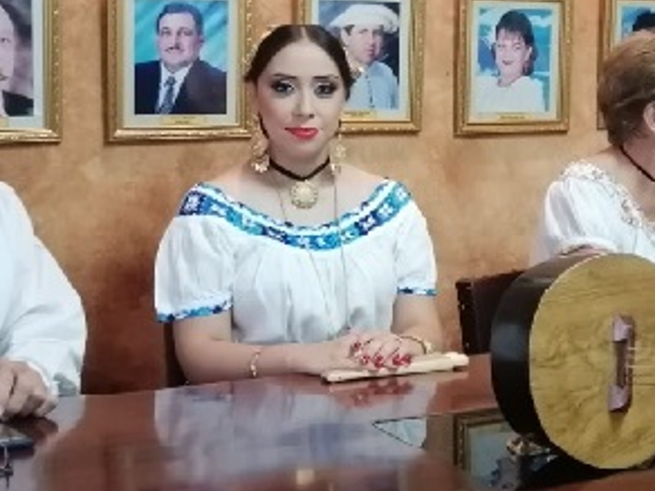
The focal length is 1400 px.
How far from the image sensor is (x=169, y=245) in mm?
3243

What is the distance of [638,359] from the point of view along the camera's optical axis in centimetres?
204

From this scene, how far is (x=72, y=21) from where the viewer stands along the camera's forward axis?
3731 millimetres

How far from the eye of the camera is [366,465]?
6.63 ft

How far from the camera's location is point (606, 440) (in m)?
2.00

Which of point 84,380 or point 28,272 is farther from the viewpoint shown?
point 84,380

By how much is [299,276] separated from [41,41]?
1009mm

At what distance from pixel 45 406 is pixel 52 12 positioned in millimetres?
1562

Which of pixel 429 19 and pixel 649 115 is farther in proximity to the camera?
pixel 429 19

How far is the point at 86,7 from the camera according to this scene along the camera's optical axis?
374 cm

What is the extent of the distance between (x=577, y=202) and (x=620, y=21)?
132cm

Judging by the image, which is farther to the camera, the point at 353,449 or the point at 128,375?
the point at 128,375

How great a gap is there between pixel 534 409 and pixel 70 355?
1144 millimetres

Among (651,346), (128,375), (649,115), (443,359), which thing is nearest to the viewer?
(651,346)

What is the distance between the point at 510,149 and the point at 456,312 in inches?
21.3

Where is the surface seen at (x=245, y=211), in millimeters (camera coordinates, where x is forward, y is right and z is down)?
(3254, -188, -78)

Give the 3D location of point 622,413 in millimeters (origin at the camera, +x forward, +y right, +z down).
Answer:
(2023, 428, 244)

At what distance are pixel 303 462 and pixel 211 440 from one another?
0.20 metres

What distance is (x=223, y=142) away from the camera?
394 cm

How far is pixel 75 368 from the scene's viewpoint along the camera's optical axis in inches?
109

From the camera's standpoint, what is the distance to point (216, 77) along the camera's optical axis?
154 inches

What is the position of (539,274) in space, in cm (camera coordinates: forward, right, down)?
(203, 31, 4)

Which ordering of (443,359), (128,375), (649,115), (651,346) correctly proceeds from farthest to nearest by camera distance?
(128,375) > (649,115) > (443,359) > (651,346)
